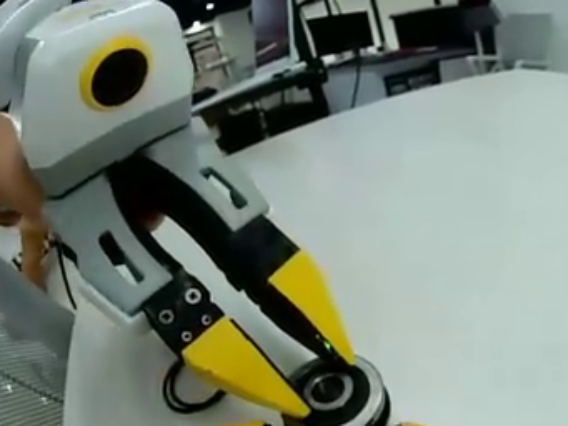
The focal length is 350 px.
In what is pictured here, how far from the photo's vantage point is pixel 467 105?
520 millimetres

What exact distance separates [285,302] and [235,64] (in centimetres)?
439.6

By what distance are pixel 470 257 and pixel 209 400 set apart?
0.170 m

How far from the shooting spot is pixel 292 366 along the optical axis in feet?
0.528

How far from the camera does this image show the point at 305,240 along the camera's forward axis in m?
0.268

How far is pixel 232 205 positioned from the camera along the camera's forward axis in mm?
145

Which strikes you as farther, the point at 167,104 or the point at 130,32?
the point at 167,104

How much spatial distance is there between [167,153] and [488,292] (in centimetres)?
17.5

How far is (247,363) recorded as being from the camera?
0.366 ft

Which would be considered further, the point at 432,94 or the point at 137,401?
the point at 432,94

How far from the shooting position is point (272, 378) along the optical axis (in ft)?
0.366

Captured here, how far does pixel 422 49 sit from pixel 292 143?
1989 mm

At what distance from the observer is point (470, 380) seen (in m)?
0.121

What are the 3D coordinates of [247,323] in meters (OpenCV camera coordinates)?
(-0.023, 0.065, 0.201)

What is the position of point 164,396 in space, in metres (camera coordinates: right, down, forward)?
(-0.068, 0.097, 0.165)

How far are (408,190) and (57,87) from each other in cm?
27.1

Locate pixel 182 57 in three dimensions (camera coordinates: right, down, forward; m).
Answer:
(-0.042, -0.063, 0.129)

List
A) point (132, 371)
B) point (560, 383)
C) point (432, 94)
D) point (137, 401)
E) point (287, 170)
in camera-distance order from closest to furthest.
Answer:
point (560, 383) → point (137, 401) → point (132, 371) → point (287, 170) → point (432, 94)

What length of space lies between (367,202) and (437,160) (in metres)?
0.105

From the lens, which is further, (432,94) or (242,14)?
(242,14)

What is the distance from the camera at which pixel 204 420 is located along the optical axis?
0.479ft

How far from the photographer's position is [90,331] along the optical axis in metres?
0.247

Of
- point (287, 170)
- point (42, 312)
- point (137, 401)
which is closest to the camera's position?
point (137, 401)
